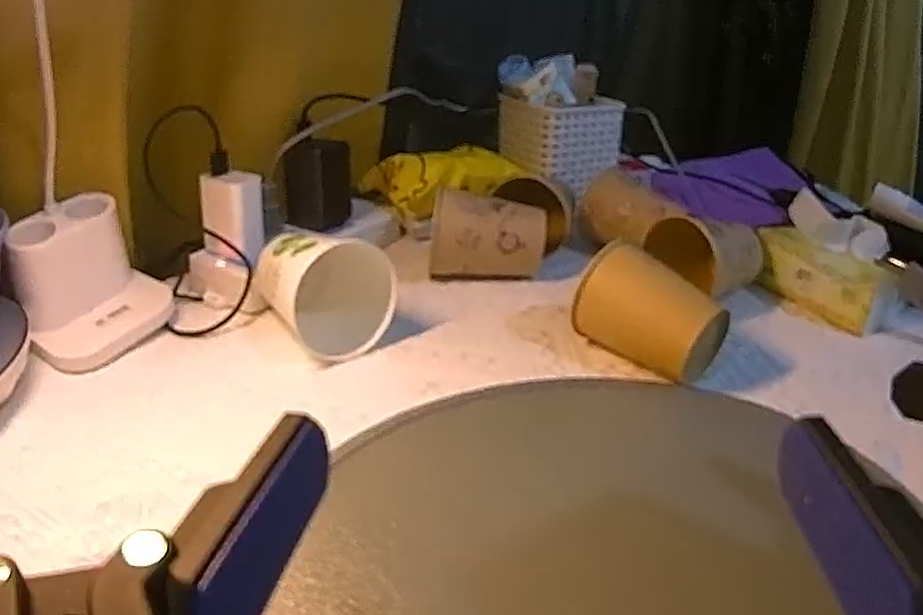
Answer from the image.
Query: If the white cup @ (332,291) started tipping sideways toward the plain brown paper cup @ (639,310), which side of the white cup @ (332,291), left or right as the camera sees it, would need a brace?
[A] left
[B] right
Result: [B] right
Query: Starting at the middle of the photo, does the path to the plain brown paper cup @ (639,310) head away from or towards the right border?
[A] away from
[B] towards
Result: [B] towards
